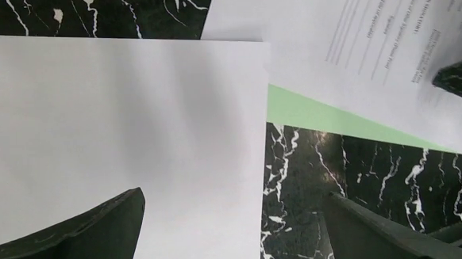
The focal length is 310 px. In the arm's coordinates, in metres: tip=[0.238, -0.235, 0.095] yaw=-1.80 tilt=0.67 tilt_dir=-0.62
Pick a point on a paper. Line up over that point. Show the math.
Paper: at (92, 119)
Where the gripper would land: (203, 158)
Gap right in the image ≈ -0.073 m
Gap up in the image ≈ 0.030 m
Image right, in the arm's axes = (cos(yaw), sin(yaw)) = (cos(-1.80), sin(-1.80)) = (-0.227, -0.974)
Image up, in the arm's axes = (-sin(yaw), cos(yaw)) = (0.974, -0.227)
Move = gap right × image right + gap up × image up = -0.073 × (-0.227, -0.974) + 0.030 × (0.974, -0.227) = (0.046, 0.064) m
Target = tip + move = (0.238, -0.235) + (0.046, 0.064) = (0.284, -0.171) m
Length of the move = √(0.046² + 0.064²) = 0.079 m
Lined up before the move (within 0.02 m)? 0.079 ≥ 0.02, so no
